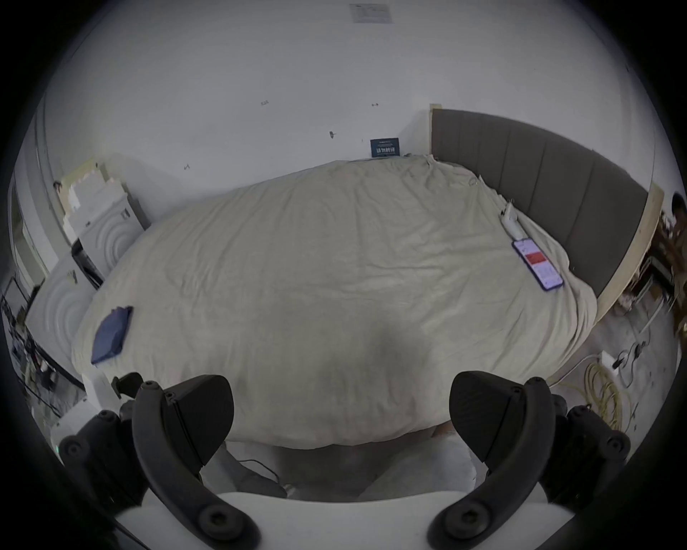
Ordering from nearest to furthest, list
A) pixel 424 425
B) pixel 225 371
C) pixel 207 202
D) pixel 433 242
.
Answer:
pixel 424 425 < pixel 225 371 < pixel 433 242 < pixel 207 202

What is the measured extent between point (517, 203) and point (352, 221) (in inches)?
21.23

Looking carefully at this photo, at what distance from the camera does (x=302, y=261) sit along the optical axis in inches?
18.25

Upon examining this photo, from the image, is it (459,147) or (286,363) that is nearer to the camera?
(286,363)

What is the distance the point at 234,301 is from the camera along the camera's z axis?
40.4 cm

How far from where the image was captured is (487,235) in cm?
43.7

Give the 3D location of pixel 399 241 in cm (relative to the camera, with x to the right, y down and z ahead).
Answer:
(13.3, -8.1, 46.7)

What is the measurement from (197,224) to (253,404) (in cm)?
83.6

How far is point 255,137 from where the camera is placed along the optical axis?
0.950 m

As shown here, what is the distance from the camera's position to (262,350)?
319 mm

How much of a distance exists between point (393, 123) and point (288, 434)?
1396 millimetres

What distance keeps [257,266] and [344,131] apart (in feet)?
3.237

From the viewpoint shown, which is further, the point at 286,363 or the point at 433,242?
the point at 433,242

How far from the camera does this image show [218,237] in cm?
61.3

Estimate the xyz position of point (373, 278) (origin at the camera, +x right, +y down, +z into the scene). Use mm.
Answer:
(59, 6, 401)

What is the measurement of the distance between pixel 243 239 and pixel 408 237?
0.477 m

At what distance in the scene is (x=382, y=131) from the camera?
1000 mm

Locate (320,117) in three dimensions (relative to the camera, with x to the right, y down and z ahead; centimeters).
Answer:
(-13.0, -89.2, 92.1)

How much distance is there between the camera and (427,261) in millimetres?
410

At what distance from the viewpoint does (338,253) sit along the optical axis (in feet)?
1.530

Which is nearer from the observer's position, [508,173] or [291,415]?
[291,415]

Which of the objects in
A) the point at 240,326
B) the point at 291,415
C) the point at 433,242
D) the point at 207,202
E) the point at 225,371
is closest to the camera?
the point at 291,415

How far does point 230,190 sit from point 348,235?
110.7cm
